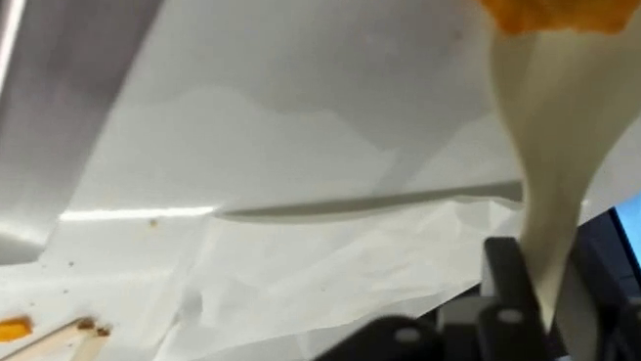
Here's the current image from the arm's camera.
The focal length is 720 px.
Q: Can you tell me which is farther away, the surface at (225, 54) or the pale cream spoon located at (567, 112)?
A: the pale cream spoon located at (567, 112)
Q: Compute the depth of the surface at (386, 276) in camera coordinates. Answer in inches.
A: 10.4 in
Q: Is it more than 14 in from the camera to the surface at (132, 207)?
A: no
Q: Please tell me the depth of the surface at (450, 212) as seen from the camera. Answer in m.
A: 0.206 m
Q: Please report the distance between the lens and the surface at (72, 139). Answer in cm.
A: 12.8 cm
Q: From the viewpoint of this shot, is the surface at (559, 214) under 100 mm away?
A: no
